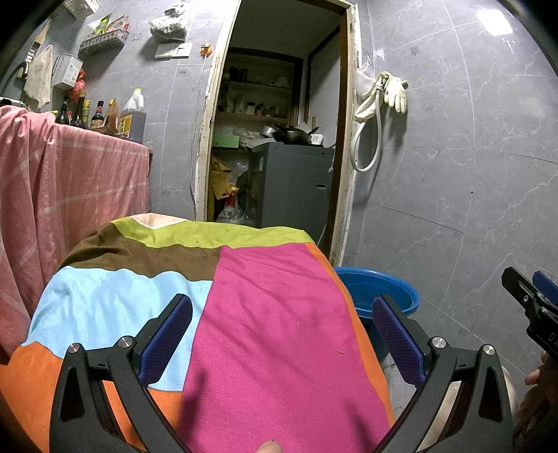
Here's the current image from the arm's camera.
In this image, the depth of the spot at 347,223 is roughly 3.6 ft.
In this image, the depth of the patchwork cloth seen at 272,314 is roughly 0.7 ft.
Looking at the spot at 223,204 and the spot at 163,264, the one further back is the spot at 223,204.
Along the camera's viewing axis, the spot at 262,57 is 5.7 ft out.
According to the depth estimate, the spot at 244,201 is 5.9 ft from the camera.
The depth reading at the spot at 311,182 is 4.6 ft.
